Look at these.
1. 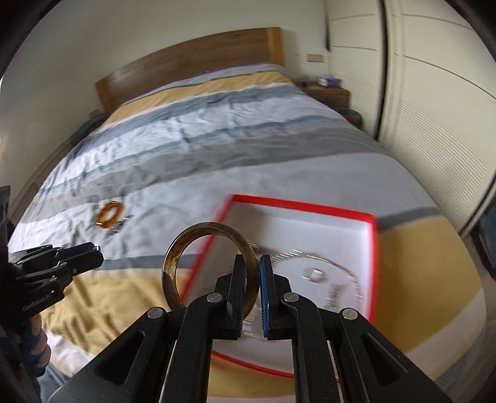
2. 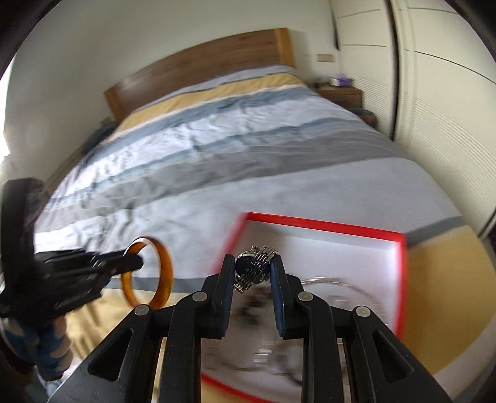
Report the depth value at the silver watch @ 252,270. 11.7 centimetres
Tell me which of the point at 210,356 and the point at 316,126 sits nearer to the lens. the point at 210,356
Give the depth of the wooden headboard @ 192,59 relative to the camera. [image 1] 122.7 centimetres
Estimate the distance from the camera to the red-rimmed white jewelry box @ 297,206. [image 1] 25.5 centimetres
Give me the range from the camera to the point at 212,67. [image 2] 129.5 centimetres
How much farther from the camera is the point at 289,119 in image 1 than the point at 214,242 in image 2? 29.3 centimetres
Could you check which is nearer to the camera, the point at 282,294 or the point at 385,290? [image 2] the point at 282,294
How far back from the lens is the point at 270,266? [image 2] 11.4 centimetres
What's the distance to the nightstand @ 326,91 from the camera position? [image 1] 127.7 centimetres
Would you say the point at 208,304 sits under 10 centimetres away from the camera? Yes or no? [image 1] yes
